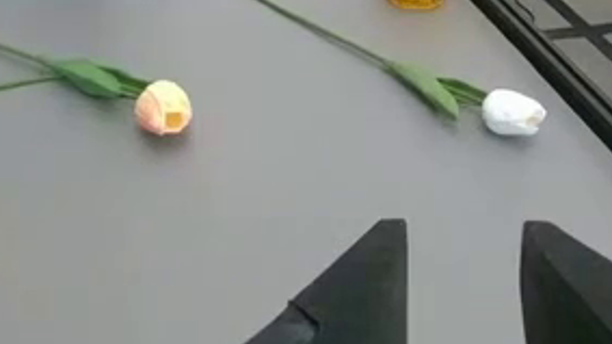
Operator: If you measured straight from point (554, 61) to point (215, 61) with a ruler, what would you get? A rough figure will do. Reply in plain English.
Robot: Just about 11 in.
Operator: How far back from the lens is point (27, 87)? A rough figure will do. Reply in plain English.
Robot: It's roughly 21 in from the lens.
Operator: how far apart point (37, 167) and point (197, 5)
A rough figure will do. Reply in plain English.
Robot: My estimate is 9 in.
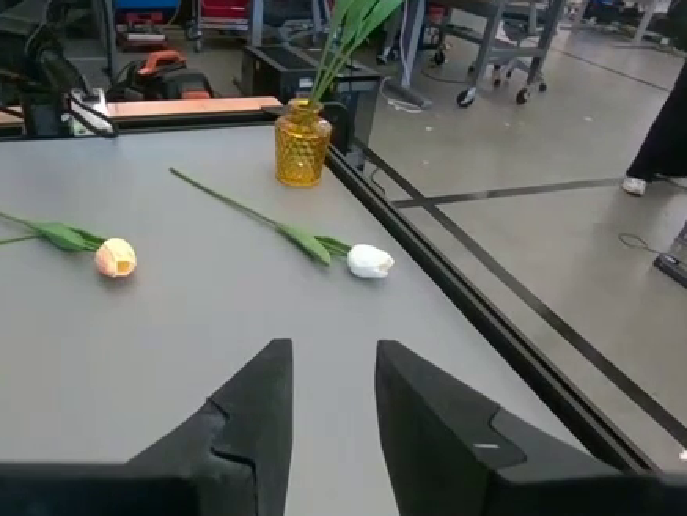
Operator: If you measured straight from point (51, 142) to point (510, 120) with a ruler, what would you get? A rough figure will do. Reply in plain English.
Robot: Just about 138 in.
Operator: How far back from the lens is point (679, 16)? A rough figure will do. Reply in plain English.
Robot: It's roughly 233 in from the lens.
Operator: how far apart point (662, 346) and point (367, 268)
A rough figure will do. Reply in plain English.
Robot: My estimate is 70 in.
